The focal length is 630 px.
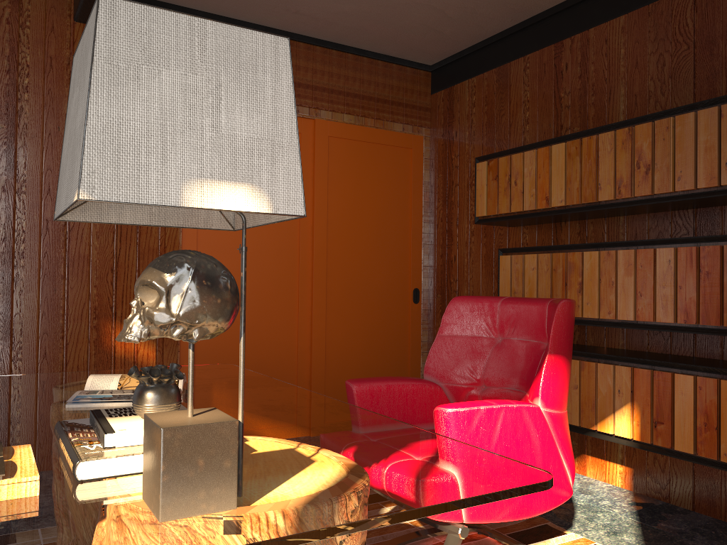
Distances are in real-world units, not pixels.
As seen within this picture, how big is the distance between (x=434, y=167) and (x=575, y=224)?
53.2 inches

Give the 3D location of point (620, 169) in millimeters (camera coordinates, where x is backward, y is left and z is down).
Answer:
(-2806, -1147, -457)

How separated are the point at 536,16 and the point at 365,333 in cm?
223

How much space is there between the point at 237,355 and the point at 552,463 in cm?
234

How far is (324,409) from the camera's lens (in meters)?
1.79

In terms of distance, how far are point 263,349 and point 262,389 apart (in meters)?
1.82

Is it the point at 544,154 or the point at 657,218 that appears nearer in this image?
the point at 657,218

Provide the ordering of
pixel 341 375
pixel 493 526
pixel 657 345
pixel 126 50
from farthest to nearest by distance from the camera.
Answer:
1. pixel 341 375
2. pixel 657 345
3. pixel 493 526
4. pixel 126 50

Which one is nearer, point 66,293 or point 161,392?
point 161,392

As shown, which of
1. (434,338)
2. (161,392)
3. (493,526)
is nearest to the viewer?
(161,392)

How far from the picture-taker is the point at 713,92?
2.78 meters

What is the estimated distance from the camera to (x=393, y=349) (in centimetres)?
439

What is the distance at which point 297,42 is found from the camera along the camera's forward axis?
4.01 metres

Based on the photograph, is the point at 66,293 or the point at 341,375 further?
the point at 341,375

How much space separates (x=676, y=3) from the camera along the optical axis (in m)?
2.94

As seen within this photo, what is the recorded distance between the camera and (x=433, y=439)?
1460 mm

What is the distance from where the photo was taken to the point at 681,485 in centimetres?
286

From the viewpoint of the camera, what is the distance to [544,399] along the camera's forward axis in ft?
6.27

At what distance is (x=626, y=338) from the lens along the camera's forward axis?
3.12 meters

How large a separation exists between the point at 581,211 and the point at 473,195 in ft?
3.87

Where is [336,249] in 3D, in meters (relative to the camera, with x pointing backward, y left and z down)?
(-4.17, 0.18, -0.15)

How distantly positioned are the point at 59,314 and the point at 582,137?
9.15 ft

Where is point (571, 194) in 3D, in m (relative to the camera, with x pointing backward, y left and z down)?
(-3.04, -1.01, -0.38)
